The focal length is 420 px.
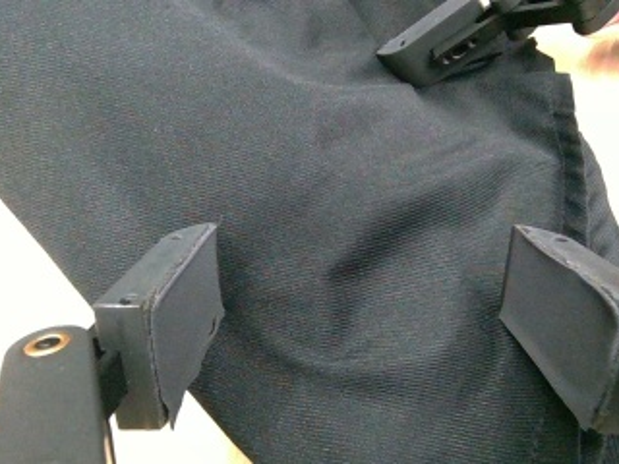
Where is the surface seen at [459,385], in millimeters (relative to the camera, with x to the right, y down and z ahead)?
(37, 38, 102)

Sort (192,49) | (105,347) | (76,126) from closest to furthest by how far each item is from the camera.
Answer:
(105,347) → (76,126) → (192,49)

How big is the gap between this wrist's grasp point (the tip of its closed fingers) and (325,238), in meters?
0.02

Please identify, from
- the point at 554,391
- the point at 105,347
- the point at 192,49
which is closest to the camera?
the point at 105,347

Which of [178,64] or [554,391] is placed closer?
[554,391]

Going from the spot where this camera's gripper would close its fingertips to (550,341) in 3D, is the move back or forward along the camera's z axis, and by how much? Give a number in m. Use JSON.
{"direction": "back", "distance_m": 0.028}

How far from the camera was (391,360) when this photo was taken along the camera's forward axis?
4.23 inches

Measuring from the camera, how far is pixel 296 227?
5.26 inches

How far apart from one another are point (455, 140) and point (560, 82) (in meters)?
0.05

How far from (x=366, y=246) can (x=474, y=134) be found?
81 millimetres

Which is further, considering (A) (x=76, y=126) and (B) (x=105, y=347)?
(A) (x=76, y=126)

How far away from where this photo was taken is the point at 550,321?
8.5cm

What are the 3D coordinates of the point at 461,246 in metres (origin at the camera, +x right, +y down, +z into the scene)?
(0.051, 0.005, 0.138)

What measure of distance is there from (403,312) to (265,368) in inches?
1.64

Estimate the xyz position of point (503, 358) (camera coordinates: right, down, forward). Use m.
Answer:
(0.049, 0.032, 0.103)

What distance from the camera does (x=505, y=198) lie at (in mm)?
158

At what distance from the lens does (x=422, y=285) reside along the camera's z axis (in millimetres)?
127

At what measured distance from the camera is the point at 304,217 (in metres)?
0.14

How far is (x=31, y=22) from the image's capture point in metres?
0.16

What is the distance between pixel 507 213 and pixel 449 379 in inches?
2.96

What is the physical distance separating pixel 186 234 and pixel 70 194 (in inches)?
2.32

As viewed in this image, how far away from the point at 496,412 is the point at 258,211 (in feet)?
0.28

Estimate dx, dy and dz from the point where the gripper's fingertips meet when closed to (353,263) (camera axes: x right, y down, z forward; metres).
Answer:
(-0.001, 0.002, 0.018)

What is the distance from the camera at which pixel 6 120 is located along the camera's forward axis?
0.15 meters

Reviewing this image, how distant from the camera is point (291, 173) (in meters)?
0.14

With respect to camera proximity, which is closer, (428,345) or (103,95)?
(428,345)

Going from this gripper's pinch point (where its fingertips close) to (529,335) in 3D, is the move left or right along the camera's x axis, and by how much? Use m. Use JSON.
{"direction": "right", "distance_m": 0.036}
